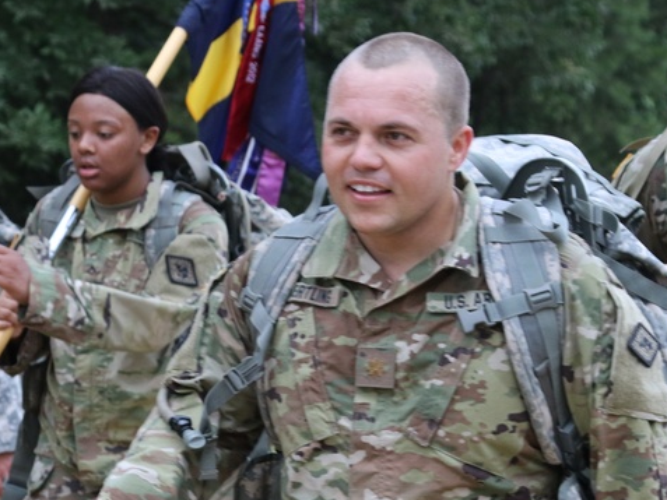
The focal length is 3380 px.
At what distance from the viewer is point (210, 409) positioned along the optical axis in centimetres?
734

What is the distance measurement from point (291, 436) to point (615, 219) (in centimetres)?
97

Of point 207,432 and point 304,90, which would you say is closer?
point 207,432

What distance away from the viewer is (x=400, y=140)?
23.2 feet

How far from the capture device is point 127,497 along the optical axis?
7061 millimetres

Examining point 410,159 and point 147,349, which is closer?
point 410,159

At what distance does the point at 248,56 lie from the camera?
14.5 m

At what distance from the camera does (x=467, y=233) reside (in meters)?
7.19

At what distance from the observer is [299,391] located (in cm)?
724

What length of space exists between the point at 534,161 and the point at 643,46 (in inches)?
1071

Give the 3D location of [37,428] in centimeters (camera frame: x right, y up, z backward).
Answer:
(-103, -62, -1179)

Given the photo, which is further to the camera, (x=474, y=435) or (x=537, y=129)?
(x=537, y=129)

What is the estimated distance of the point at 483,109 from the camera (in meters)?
33.1

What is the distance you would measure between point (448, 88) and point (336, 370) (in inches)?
25.5

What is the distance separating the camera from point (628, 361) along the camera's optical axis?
6.91m

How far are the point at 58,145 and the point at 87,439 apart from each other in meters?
16.9

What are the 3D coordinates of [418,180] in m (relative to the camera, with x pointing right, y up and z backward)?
(0.18, 0.14, -7.07)

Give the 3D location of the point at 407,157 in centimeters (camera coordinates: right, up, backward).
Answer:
(15, 19, -705)

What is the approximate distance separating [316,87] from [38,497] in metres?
19.3

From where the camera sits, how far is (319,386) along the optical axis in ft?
23.7

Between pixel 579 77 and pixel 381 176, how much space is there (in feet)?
83.8

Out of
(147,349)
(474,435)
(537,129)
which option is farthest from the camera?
(537,129)

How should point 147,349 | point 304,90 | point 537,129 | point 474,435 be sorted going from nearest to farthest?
1. point 474,435
2. point 147,349
3. point 304,90
4. point 537,129
